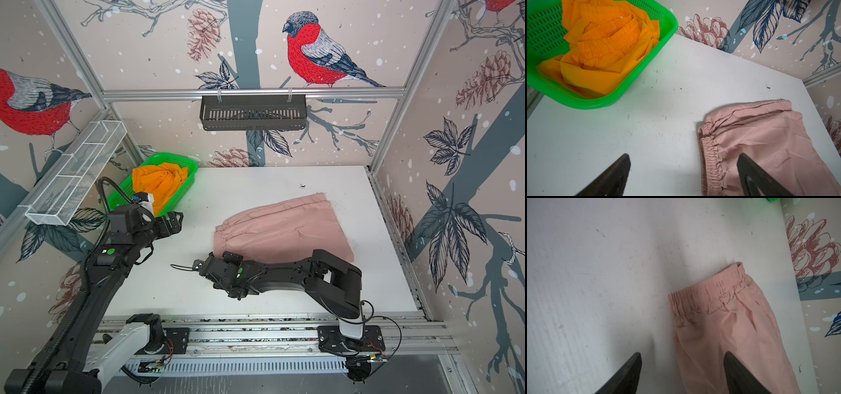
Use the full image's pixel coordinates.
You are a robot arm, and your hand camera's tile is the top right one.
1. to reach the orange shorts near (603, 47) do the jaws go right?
no
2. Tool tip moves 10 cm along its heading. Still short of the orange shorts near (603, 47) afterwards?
yes
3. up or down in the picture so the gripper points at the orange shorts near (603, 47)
up
